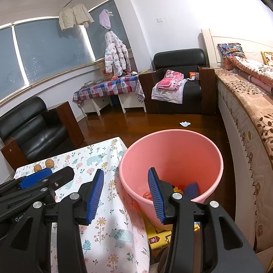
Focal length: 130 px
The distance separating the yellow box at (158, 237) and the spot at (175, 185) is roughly 18.8 cm.
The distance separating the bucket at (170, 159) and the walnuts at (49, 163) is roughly 40.3 cm.
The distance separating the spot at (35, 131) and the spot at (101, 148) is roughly 137.2 cm.
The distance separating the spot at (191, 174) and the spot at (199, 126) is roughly 98.5 cm.
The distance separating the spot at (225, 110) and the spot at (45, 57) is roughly 246.6 cm.
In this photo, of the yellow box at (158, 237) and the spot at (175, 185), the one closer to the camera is the yellow box at (158, 237).
